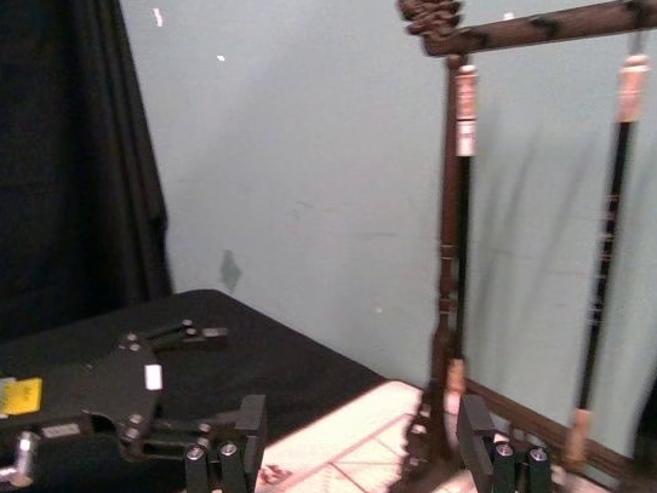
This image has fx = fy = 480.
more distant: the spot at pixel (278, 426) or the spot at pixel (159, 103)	spot at pixel (159, 103)
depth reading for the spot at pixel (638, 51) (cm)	21
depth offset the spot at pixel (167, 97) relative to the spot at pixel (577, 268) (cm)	42
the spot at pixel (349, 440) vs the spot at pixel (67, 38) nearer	spot at pixel (349, 440)
